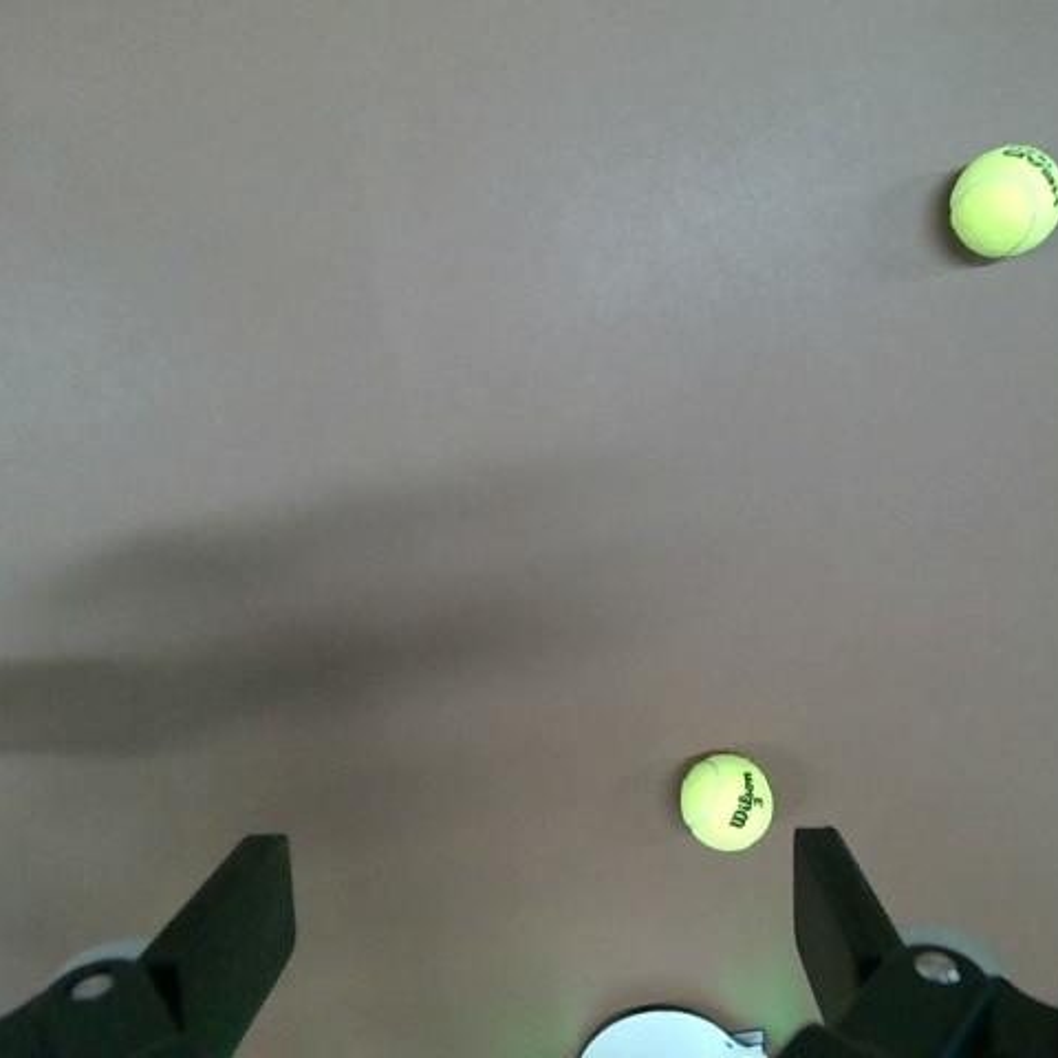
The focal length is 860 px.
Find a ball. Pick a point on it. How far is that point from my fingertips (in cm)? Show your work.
Where the fingertips would meet: pixel (544, 843), depth ≈ 16.4 cm
Ball: pixel (1008, 197), depth ≈ 52.2 cm
Forward = object depth - fingertip depth = 52.2 - 16.4 = 35.8 cm
Right of the fingertips ≈ 26.3 cm
Down from the fingertips ≈ -26.7 cm
Straight-line distance = sqrt(forward^2 + right^2 + down^2) = sqrt(35.8^2 + 26.3^2 + (-26.7)^2) = 51.8 cm
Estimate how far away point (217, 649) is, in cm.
63.7
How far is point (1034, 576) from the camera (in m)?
0.633
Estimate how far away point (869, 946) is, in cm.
11.5
